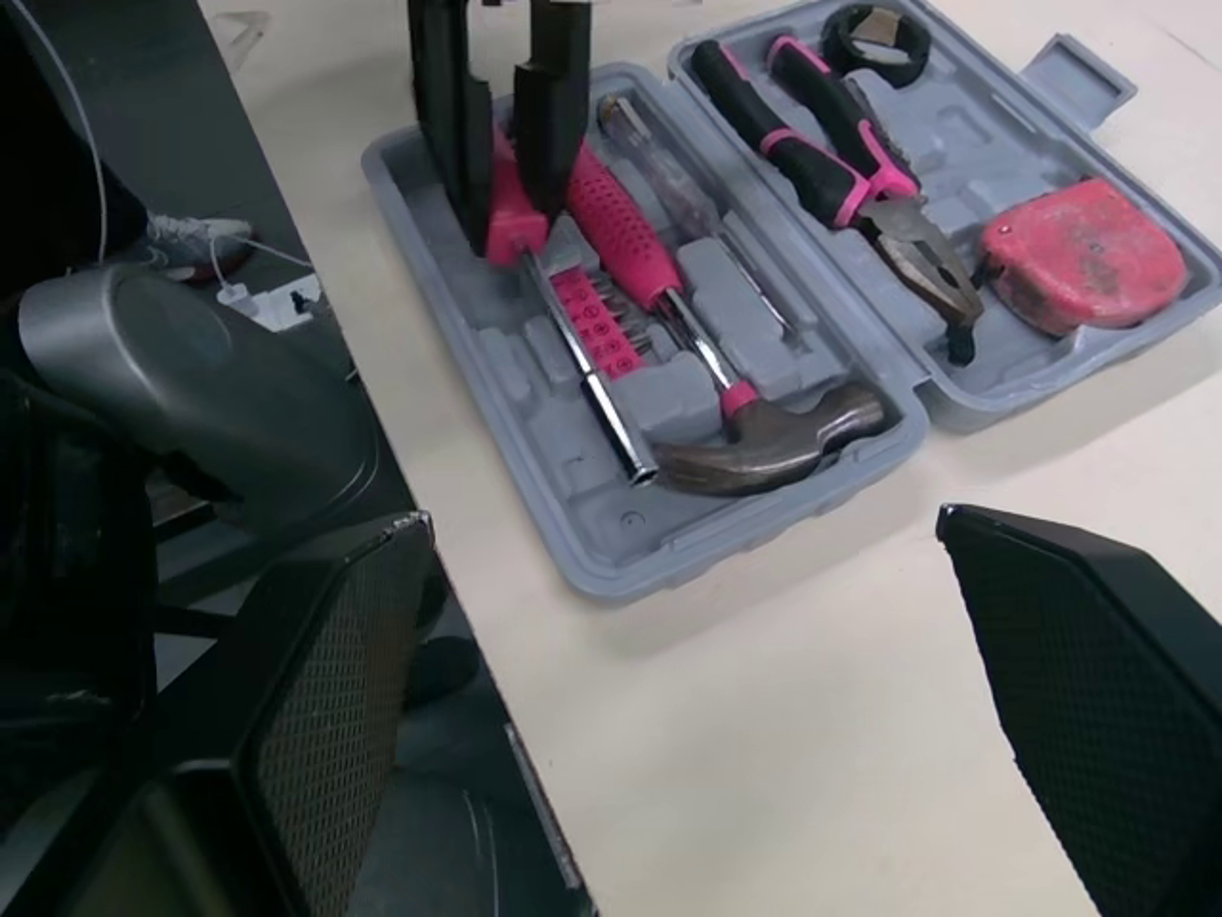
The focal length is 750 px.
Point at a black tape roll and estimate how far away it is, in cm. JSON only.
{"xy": [837, 37], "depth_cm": 31.5}
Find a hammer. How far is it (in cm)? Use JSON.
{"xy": [774, 447], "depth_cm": 22.6}
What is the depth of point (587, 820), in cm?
19.1
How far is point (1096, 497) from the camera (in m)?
0.232
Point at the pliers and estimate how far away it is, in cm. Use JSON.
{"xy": [863, 190], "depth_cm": 26.8}
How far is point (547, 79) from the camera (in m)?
0.211
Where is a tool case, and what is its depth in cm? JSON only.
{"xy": [995, 138], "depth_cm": 29.3}
